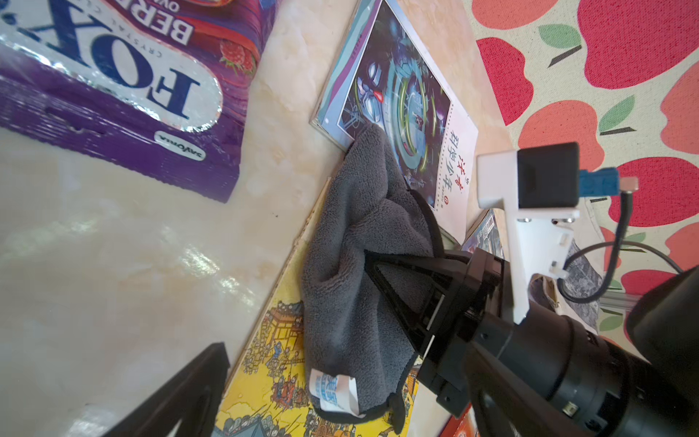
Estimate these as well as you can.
The separation between the fingertips and the purple snack packet measures 0.147 metres.
